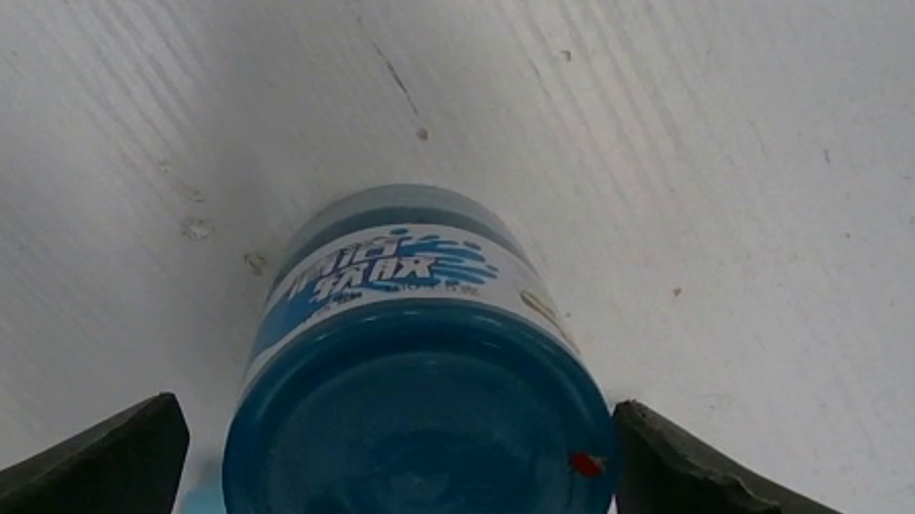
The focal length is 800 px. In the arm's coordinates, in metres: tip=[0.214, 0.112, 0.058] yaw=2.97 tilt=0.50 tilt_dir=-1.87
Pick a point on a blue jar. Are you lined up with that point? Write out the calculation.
Blue jar: pixel (420, 437)
Going straight down, the gripper lands at: (394, 414)
Error right in the image ~ 0.003 m
Error up in the image ~ 0.011 m, ignoring height (the point only appears below the landing spot because of the viewpoint)
Image right, in the arm's axes = (cos(yaw), sin(yaw)) = (cos(2.97), sin(2.97)) = (-0.985, 0.171)
Image up, in the arm's axes = (-sin(yaw), cos(yaw)) = (-0.171, -0.985)
Move = error right * image right + error up * image up = 0.003 * (-0.985, 0.171) + 0.011 * (-0.171, -0.985) = (-0.005, -0.010) m
New position = tip + move = (0.214, 0.112) + (-0.005, -0.010) = (0.209, 0.102) m
Distance to move = sqrt((-0.005)**2 + (-0.010)**2) = 0.011 m
Lined up (within 0.02 m)? 0.011 < 0.02, so yes
